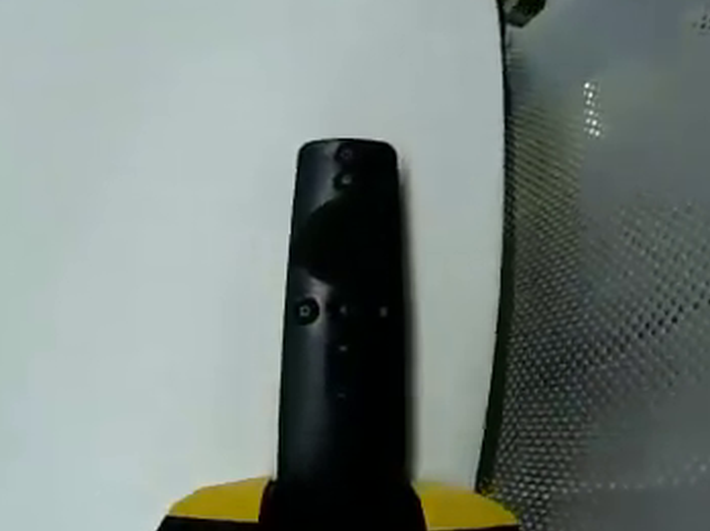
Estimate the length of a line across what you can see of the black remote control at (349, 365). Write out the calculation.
True size: about 3.4 cm
Edge pixels: (283, 365), (405, 365)
Size in the image = 405 - 283 = 122 px
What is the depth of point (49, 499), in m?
0.111
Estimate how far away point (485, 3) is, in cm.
21.5
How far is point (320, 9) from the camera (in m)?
0.204
